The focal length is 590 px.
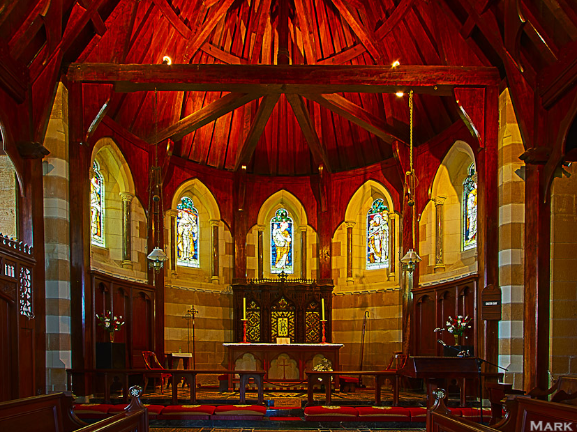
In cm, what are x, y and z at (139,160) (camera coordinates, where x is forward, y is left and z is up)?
(1253, 316, 117)

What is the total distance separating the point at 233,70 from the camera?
9452 mm

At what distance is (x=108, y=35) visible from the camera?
9.71 m

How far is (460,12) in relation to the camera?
927cm

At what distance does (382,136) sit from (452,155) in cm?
149

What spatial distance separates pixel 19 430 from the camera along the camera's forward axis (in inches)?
163

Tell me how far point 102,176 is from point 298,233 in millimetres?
5421

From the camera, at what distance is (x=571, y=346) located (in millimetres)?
7936

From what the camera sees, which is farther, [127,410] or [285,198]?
[285,198]

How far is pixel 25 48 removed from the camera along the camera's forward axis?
7.97 m

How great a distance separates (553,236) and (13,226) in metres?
7.54

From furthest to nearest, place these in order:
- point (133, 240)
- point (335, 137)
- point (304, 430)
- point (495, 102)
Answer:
point (335, 137) > point (133, 240) > point (495, 102) > point (304, 430)

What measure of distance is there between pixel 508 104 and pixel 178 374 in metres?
6.59

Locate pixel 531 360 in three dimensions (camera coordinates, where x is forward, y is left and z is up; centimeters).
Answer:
(789, -329, -196)

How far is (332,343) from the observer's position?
13.0 m

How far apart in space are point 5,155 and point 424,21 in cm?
710

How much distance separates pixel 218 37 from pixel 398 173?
504 centimetres

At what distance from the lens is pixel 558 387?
20.5 ft

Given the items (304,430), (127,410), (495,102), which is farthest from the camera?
(495,102)

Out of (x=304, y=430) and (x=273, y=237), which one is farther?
(x=273, y=237)

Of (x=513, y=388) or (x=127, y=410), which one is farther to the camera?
(x=513, y=388)

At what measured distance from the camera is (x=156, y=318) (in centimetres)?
1259

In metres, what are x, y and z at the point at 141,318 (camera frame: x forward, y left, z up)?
(12.12, 3.01, -2.10)
